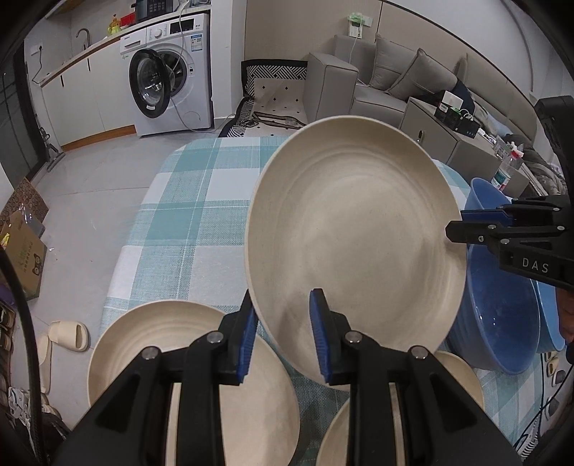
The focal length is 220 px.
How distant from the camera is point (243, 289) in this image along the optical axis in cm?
22.0

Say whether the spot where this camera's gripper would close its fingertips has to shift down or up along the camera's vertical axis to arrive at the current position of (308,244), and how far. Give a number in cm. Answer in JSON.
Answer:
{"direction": "up", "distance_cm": 3.1}

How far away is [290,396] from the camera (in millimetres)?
139

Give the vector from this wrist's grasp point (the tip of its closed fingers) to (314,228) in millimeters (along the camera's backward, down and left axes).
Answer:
(-21, -41, -20)

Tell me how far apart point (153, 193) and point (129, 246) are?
0.335ft

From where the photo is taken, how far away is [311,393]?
0.161 m

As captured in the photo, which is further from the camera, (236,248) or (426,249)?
(236,248)

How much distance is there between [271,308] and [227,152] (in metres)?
0.331

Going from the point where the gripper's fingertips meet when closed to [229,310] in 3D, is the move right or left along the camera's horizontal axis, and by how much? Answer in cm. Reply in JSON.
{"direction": "left", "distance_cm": 5.5}

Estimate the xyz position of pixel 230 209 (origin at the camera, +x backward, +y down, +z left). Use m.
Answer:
(-0.285, -0.039, 0.074)

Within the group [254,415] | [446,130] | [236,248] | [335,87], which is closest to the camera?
[254,415]

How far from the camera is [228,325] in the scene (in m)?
0.087

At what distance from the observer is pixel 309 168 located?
153mm

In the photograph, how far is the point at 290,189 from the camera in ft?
0.483

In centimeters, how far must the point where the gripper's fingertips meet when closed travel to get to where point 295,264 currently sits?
2.3

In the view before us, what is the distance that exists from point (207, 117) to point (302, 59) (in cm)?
92.6

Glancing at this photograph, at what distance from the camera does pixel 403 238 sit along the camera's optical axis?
0.542 feet

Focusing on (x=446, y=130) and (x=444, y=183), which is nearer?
(x=444, y=183)

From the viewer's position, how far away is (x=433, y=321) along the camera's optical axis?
0.142 m

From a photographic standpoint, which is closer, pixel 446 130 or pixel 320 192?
pixel 320 192

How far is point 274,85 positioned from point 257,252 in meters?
1.919

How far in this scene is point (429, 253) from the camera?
6.52 inches

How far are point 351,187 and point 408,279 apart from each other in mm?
89

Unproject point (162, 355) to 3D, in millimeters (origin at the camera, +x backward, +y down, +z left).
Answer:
(-66, 45, 47)

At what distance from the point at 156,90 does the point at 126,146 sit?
514mm

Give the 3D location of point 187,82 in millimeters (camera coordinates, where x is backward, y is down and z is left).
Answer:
(-1012, -970, 608)

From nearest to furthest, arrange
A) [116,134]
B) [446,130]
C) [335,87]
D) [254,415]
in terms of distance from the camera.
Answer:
[254,415]
[446,130]
[335,87]
[116,134]
